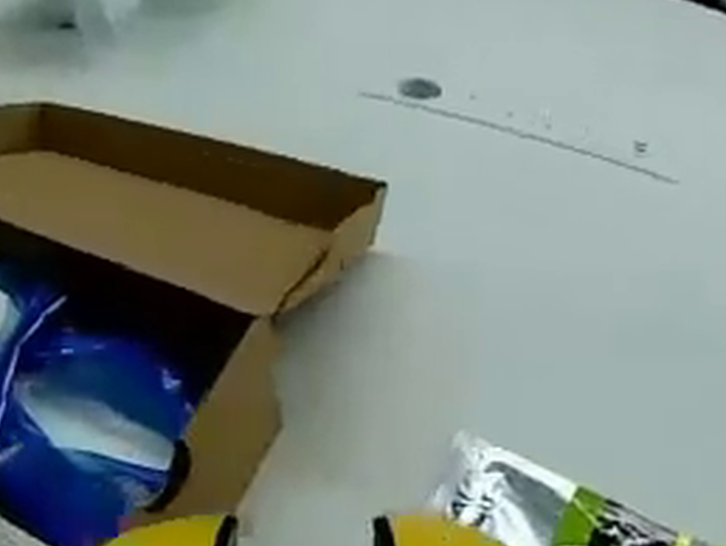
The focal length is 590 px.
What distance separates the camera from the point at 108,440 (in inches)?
8.99

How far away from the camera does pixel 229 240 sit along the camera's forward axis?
32.4 centimetres

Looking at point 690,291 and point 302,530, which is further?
point 690,291

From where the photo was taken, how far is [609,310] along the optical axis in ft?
1.181

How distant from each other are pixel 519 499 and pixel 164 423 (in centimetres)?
17.2

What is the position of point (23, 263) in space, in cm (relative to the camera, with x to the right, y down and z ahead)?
(-18.2, -0.5, 28.3)

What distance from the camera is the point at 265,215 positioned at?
0.386m

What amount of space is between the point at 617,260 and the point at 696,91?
0.354m

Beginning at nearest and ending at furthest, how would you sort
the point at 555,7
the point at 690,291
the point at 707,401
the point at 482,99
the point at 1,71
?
1. the point at 707,401
2. the point at 690,291
3. the point at 482,99
4. the point at 1,71
5. the point at 555,7

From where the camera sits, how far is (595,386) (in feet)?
1.048

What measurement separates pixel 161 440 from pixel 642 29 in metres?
0.792

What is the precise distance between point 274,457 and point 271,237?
0.128 meters

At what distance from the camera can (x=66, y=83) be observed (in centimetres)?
56.1

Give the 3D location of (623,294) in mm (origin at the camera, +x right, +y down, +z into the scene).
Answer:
(174, 15, 370)

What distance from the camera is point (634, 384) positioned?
1.053ft

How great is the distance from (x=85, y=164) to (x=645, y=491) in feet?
1.429

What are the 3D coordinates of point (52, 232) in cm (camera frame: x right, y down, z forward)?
(-15.6, -2.0, 26.9)

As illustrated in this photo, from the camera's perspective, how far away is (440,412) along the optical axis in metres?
0.307

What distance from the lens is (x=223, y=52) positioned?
60.2 cm

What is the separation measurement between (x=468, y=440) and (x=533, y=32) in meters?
0.552

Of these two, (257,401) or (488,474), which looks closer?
(257,401)

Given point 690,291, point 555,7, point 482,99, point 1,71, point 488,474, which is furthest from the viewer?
point 555,7

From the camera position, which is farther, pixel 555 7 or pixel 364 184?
pixel 555 7
